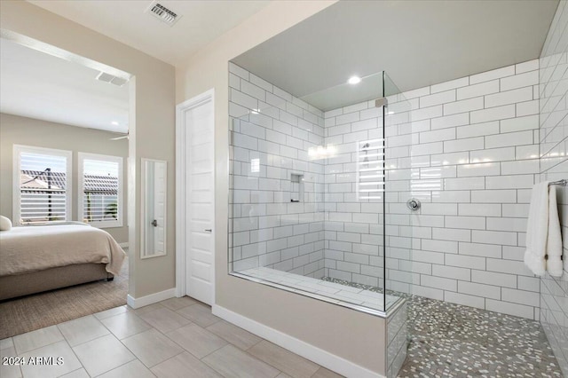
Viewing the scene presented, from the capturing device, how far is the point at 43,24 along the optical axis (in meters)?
2.13

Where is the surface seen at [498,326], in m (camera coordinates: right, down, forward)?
(1.80, 1.16, 2.13)

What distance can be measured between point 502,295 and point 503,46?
219 centimetres

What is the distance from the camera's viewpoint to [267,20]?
2102 mm

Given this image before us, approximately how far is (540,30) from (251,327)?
127 inches

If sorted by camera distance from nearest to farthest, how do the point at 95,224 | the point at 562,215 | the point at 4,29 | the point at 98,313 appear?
the point at 562,215
the point at 4,29
the point at 98,313
the point at 95,224

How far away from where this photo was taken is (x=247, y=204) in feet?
8.43

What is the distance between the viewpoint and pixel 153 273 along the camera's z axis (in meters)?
2.81

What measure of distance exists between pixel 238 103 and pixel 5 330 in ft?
9.49

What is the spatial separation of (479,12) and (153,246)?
11.6ft

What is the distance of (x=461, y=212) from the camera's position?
101 inches

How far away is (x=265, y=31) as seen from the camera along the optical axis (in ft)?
6.93

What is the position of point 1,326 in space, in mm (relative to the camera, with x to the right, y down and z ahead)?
(-2554, 1239, 2285)

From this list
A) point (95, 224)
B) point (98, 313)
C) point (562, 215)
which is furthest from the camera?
point (95, 224)

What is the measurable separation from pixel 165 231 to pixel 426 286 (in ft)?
9.76

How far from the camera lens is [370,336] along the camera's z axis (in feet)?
5.08

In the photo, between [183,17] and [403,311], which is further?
[183,17]

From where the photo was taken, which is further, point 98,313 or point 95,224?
point 95,224

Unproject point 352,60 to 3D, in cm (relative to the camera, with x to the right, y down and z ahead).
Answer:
(64, -120, 237)

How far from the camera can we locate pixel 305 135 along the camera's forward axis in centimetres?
296

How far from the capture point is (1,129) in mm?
4570

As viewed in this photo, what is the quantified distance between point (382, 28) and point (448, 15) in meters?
0.42

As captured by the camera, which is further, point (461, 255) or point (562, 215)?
point (461, 255)
